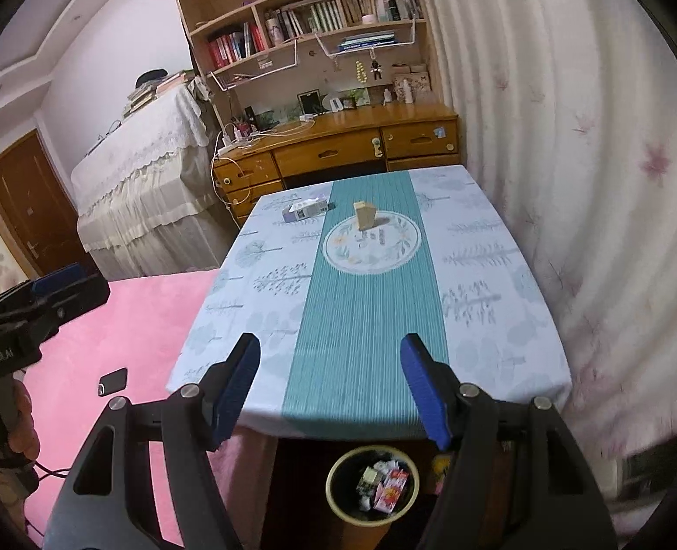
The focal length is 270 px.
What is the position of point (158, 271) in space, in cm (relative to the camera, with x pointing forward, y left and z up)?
(183.7, 145.0, 2.3)

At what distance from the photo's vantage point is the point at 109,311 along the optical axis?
97.1cm

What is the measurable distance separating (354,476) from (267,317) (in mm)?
657

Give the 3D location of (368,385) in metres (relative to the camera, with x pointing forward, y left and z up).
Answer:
(0.422, -0.051, -0.184)

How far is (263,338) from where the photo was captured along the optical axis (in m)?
0.534

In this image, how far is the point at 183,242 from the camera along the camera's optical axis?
164.9 centimetres

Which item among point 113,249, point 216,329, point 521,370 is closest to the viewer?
point 521,370

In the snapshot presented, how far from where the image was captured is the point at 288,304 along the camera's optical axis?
1.920ft

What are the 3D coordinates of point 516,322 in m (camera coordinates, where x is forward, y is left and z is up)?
(0.424, -0.337, -0.091)

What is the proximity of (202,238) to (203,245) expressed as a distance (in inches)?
2.40

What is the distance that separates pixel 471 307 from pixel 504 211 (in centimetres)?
59.3

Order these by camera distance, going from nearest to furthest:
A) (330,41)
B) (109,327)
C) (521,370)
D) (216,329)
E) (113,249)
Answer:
(521,370) < (216,329) < (109,327) < (330,41) < (113,249)

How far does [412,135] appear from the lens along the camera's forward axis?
49.24 inches

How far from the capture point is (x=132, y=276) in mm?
1906

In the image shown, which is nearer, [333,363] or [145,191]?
[333,363]

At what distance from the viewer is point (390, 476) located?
71.0 centimetres

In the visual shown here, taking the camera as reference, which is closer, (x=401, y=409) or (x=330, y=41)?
(x=401, y=409)

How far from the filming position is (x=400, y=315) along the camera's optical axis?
0.505 meters

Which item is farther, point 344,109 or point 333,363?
point 344,109

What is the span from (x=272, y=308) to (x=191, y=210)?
4.216 ft

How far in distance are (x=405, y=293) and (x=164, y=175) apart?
1.645 metres

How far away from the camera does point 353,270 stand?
61.7 centimetres

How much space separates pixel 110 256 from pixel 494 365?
2720mm
